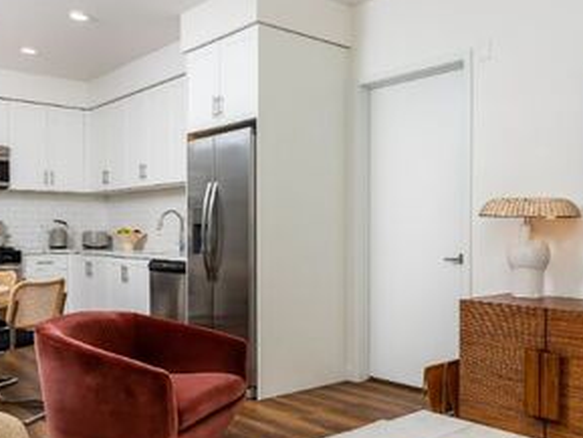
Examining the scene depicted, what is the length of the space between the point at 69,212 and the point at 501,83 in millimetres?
5212

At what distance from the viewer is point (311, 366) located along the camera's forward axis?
4214mm

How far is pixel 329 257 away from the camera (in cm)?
435

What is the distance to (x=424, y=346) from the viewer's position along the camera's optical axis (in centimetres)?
401

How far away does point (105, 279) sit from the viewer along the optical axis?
619cm

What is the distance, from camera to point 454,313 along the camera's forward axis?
385cm

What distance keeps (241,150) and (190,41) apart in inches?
40.3

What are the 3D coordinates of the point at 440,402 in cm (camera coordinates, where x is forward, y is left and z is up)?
(317, -79, -96)

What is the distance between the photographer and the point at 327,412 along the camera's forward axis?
11.9 feet

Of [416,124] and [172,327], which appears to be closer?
[172,327]

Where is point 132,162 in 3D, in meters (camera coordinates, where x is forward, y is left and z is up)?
(6.27, 1.47, 0.51)

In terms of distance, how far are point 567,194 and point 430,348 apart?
137cm

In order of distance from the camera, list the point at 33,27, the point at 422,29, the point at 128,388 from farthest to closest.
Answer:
the point at 33,27 → the point at 422,29 → the point at 128,388

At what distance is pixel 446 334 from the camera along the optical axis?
12.8ft

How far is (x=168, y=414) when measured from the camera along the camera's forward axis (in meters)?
2.39

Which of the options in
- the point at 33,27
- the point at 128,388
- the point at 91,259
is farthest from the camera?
the point at 91,259

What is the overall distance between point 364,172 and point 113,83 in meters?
3.25

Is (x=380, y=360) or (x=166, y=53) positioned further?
(x=166, y=53)

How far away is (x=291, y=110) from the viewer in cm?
421

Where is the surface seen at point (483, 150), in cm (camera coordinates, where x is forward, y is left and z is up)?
(361, -113, 40)

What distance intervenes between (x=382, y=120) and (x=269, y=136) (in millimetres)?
814

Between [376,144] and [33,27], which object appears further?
[33,27]

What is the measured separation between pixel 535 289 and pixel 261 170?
1.85m
